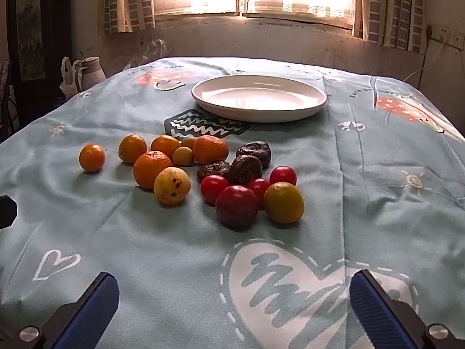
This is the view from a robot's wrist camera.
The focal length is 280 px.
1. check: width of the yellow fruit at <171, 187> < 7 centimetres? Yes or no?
Yes
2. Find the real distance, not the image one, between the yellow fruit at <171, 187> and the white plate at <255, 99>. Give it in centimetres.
About 33.7 centimetres
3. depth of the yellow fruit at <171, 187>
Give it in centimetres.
About 27.7 centimetres
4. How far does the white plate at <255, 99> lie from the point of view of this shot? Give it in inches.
About 21.2 inches
